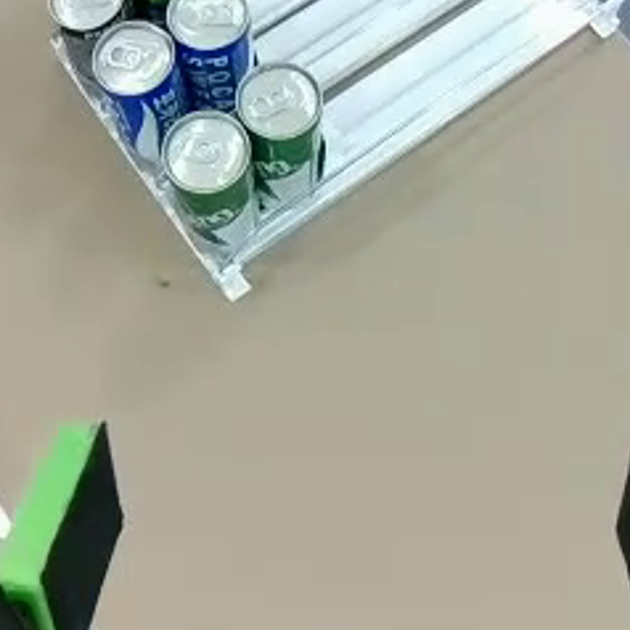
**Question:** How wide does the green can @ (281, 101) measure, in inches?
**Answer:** I'd estimate 1.7 inches.

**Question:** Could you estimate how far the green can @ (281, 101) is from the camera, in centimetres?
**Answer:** I'd estimate 56.3 centimetres.

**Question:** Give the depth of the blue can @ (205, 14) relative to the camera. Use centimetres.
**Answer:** 58.0 centimetres or so.

